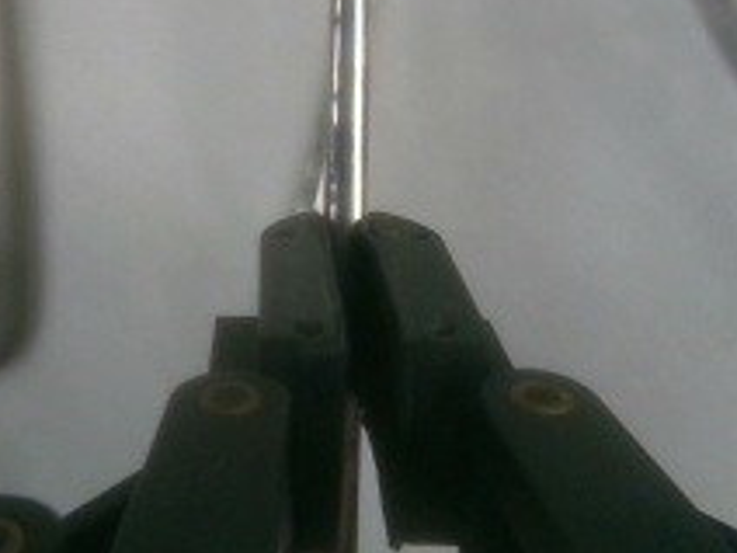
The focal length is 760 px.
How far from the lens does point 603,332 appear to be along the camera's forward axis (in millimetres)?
164

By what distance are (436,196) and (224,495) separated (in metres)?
0.11

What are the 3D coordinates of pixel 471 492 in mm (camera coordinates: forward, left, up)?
(72, -9, -20)

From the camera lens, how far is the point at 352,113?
0.492 feet

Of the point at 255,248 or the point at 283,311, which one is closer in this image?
the point at 283,311

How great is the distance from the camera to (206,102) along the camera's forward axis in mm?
145

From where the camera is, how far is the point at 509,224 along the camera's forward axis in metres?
0.16

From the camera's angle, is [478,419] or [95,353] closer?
[478,419]

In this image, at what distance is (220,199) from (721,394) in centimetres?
11.2

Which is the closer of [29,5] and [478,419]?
[478,419]

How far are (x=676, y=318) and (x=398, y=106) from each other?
0.07m

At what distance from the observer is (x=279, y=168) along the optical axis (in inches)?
5.88

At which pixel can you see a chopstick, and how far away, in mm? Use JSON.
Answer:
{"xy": [349, 15], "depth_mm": 148}

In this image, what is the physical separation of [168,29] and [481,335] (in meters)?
0.10

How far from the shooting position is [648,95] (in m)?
0.16

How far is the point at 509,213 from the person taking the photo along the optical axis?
0.16 metres

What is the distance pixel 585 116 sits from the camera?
0.521 feet

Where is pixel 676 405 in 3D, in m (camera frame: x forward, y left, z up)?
(0.169, -0.064, -0.027)
